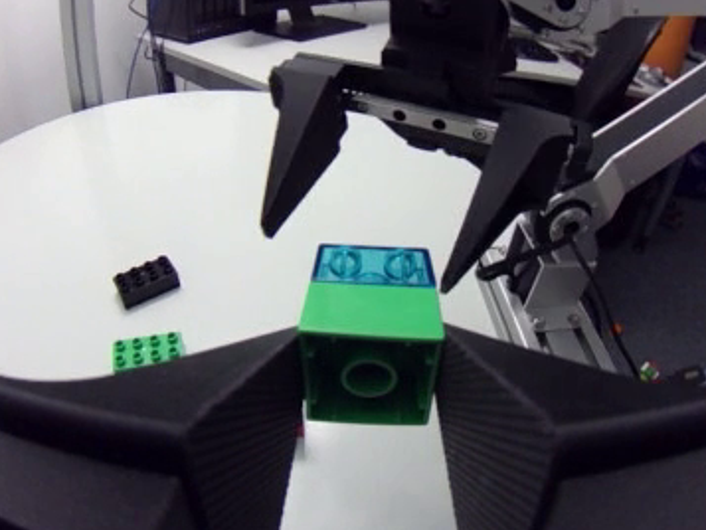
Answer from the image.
Input: Find the depth of pixel [317, 358].
A: 10.4 centimeters
B: 20.6 centimeters
C: 2.7 centimeters
D: 5.3 centimeters
Output: A
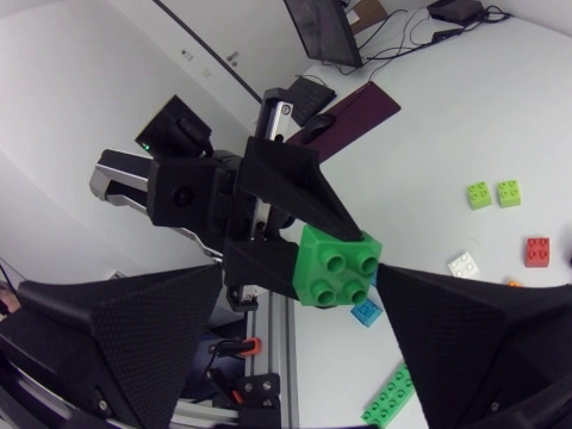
Input: Find the depth of the brick at [337, 268].
A: 62.5 centimeters
B: 10.4 centimeters
C: 34.4 centimeters
D: 19.0 centimeters
Output: B
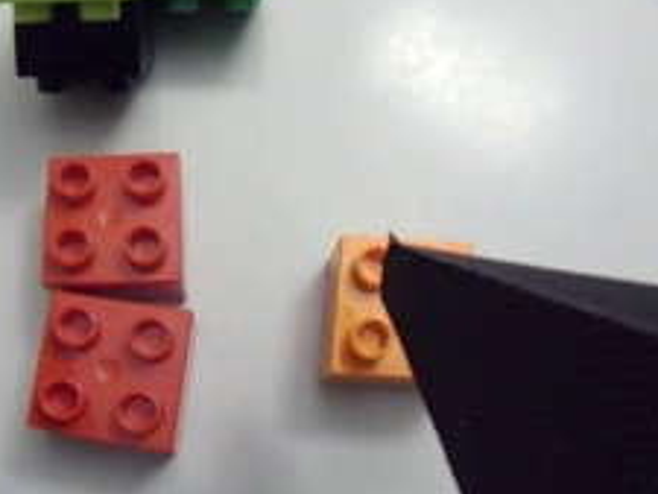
Input: Find the depth of pixel [434, 103].
A: 9.9 centimeters
B: 18.4 centimeters
Output: B
